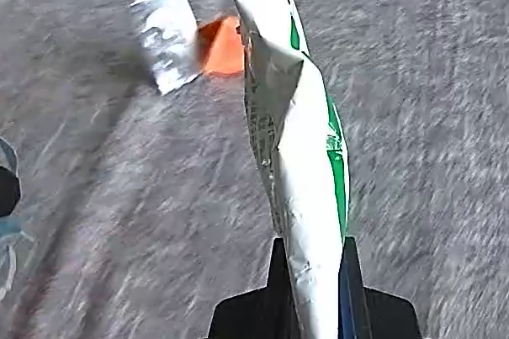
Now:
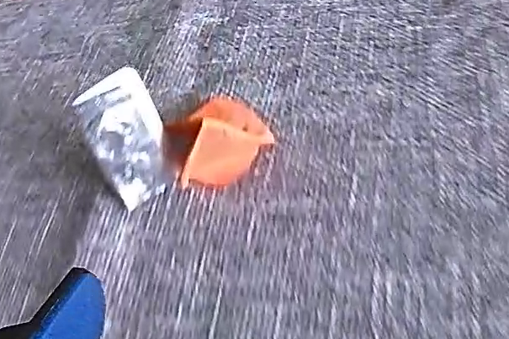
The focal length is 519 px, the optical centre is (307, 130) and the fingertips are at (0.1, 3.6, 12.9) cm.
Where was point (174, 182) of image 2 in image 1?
[201, 74]
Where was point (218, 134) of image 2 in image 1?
[235, 33]
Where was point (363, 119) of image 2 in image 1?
[345, 32]
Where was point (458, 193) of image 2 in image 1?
[412, 76]
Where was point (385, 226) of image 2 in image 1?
[355, 96]
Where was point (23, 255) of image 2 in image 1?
[75, 133]
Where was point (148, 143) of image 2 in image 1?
[183, 39]
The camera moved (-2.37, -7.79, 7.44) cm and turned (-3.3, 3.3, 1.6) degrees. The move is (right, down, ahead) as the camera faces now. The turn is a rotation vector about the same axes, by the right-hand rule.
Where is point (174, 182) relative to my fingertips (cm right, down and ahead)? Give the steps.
In image 1: (201, 74)
Lens distortion: small
Corrected for the turn = (201, 74) rotated by (3.3, -3.3, -1.6) degrees = (166, 46)
Disparity in y = 46 − 182 = -136 px
Pixels from centre = 46 − 130 = -84 px
Depth = (focal length × move down − pixels from centre × move ahead) ÷ disparity = (519 × (-7.79) − (-84) × 7.44) ÷ (-136) = (-4043.01 − (-624.96)) ÷ (-136) = -3418.05 ÷ (-136) = 25.1 cm
Right of the camera ≈ -6.6 cm
Down from the camera ≈ 2.6 cm
Offset = (right, down, depth) − fingertips = (-6.6, 2.6, 25.1) − (0.1, 3.6, 12.9) = (-6.7, -1.0, 12.2) cm
If I closed now, would that point be between the fingertips? no
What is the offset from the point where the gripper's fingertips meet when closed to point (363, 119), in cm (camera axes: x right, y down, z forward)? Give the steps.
In image 1: (345, 32)
Lens distortion: small
Corrected for the turn = (345, 32) rotated by (3.3, -3.3, -1.6) degrees = (312, 0)
Disparity in y = 0 − 119 = -119 px
Pixels from centre = 0 − 130 = -130 px
Depth = (focal length × move down − pixels from centre × move ahead) ÷ disparity = (519 × (-7.79) − (-130) × 7.44) ÷ (-119) = (-4043.01 − (-967.2)) ÷ (-119) = -3075.81 ÷ (-119) = 25.8 cm
Right of the camera = (x − centre x) × depth ÷ focal length = (363 − 307) × 25.8 ÷ 519 = 2.8 cm
Down from the camera = (y − centre y) × depth ÷ focal length = (119 − 130) × 25.8 ÷ 519 = -0.5 cm
Offset = (right, down, depth) − fingertips = (2.8, -0.5, 25.8) − (0.1, 3.6, 12.9) = (2.7, -4.1, 12.9) cm
If I closed now, would that point be between the fingertips? no
